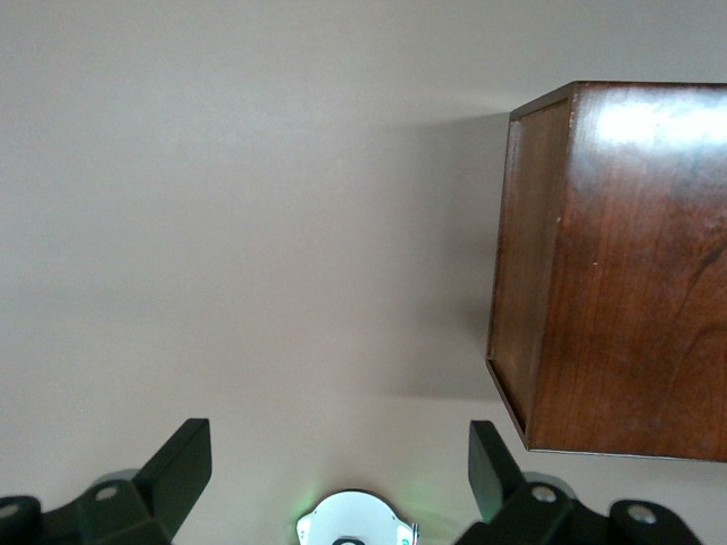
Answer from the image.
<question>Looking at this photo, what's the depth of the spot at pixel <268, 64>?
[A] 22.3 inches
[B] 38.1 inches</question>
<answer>A</answer>
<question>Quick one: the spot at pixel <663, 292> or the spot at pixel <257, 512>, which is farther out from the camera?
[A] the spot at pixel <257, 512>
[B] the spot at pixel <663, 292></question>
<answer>A</answer>
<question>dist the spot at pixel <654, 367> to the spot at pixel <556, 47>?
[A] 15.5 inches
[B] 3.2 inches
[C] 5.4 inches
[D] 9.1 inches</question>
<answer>A</answer>
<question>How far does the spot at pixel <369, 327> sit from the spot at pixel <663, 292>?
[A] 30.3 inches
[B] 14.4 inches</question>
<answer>B</answer>
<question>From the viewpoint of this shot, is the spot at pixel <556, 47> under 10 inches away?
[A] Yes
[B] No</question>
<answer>B</answer>
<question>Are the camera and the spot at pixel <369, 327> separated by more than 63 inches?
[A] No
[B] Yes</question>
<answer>A</answer>
